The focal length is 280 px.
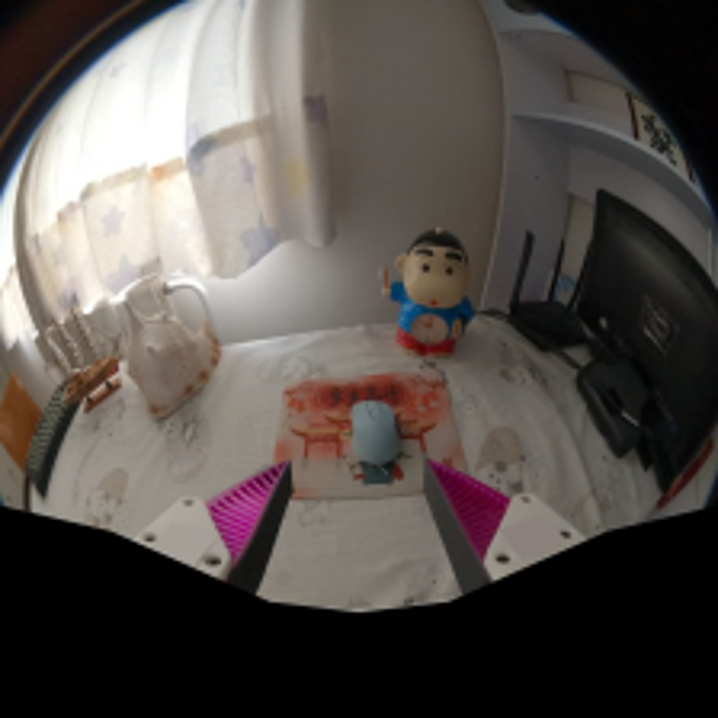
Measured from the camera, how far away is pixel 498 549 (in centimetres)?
6.5

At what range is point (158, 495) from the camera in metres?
0.290

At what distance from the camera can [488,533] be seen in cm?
7.7

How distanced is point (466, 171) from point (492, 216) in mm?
155

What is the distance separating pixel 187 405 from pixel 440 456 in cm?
41.8

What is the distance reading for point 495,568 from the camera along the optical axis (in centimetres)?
5.6

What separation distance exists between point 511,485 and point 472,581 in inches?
12.75

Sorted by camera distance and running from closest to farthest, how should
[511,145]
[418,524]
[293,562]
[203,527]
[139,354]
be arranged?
[203,527] → [293,562] → [418,524] → [139,354] → [511,145]

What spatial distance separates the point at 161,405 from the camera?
1.270 feet

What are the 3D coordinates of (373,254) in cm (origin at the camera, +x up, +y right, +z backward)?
(26.9, 3.7, -69.8)

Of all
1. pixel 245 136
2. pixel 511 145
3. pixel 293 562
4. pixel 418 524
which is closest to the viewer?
pixel 293 562

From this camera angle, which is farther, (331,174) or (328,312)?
(328,312)

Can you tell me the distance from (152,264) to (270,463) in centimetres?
63.4

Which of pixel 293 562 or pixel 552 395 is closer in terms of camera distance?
pixel 293 562

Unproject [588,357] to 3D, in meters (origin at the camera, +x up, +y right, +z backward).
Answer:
(0.001, 0.545, -0.498)

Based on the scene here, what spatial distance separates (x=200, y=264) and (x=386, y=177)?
1.574ft

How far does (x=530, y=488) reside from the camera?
1.005 ft

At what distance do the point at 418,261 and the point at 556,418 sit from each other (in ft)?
1.161

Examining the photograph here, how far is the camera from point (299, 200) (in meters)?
0.527

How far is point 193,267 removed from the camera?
0.551 m

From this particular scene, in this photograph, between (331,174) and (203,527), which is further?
(331,174)

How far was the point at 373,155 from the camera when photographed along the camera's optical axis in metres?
0.519

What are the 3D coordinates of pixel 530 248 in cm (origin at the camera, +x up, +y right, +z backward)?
(22.4, 35.1, -46.4)
